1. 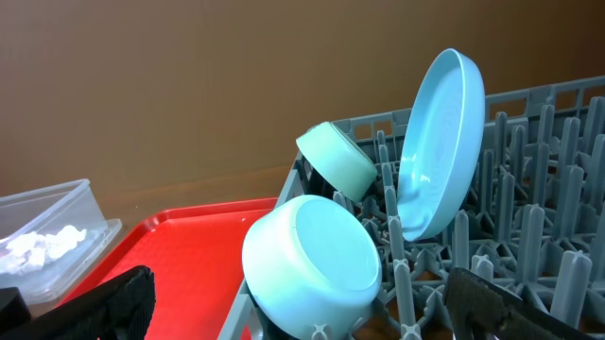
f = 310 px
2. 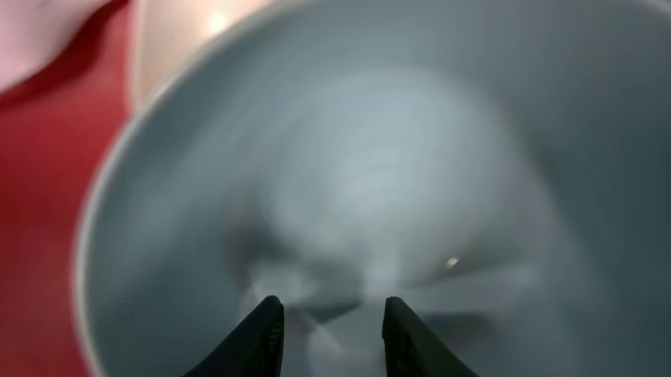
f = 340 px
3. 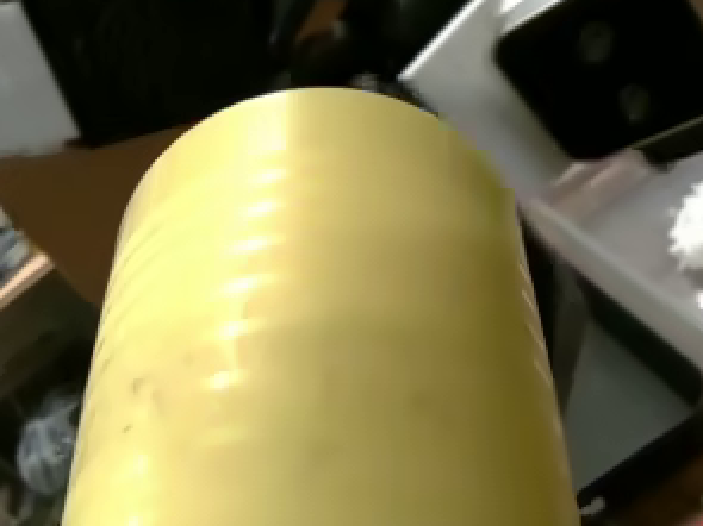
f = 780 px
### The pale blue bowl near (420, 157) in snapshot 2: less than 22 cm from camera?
yes

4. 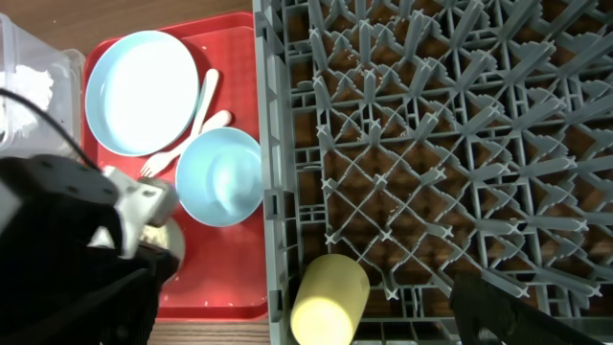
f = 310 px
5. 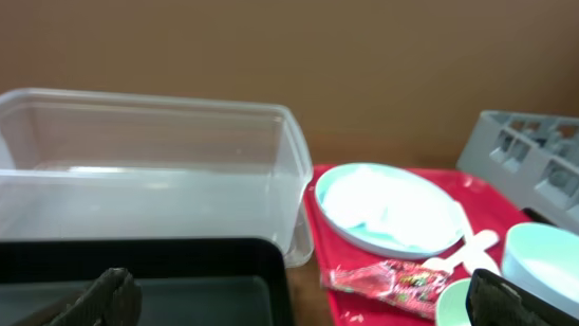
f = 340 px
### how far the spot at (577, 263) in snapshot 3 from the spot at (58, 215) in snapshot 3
55.2 cm

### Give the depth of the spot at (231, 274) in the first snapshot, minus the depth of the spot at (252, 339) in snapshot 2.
31.4 cm

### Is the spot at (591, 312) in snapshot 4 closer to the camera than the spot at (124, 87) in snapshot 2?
no

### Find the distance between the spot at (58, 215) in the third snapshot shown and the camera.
82.5 cm

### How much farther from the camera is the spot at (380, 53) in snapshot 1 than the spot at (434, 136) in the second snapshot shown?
44.8 cm

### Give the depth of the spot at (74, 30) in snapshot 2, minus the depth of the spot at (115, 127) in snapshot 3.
-16.5 cm

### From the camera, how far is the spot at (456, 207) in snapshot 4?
34.9 cm

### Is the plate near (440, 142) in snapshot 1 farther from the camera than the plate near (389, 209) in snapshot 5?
no

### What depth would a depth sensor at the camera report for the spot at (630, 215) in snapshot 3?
64.0 cm

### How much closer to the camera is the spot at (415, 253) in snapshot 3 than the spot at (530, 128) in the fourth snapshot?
23.9 cm

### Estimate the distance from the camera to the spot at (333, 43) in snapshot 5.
57.7 cm

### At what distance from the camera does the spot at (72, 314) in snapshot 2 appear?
12.0 cm

